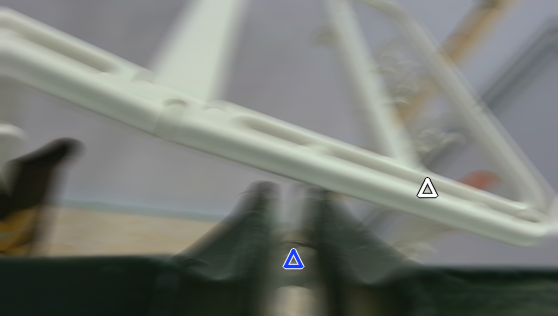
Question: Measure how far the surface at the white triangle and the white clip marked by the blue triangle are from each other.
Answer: 6.0 centimetres

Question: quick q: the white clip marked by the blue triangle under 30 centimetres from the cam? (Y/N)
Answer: Y

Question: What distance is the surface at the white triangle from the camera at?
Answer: 14.2 centimetres

